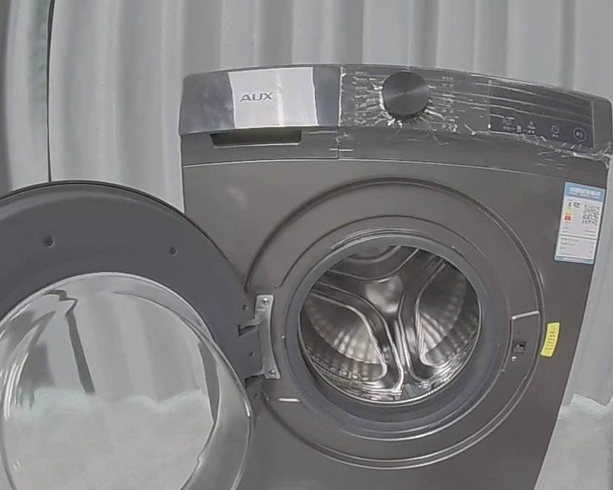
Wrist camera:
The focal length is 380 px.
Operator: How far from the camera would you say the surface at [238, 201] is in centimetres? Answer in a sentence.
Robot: I'd estimate 52.2cm.
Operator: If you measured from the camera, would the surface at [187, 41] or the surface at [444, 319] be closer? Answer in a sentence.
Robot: The closer one is the surface at [444, 319].
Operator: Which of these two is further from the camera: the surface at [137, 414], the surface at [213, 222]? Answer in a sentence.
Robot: The surface at [137, 414] is farther.
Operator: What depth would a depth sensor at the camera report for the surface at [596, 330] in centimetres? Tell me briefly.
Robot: About 102.9cm.
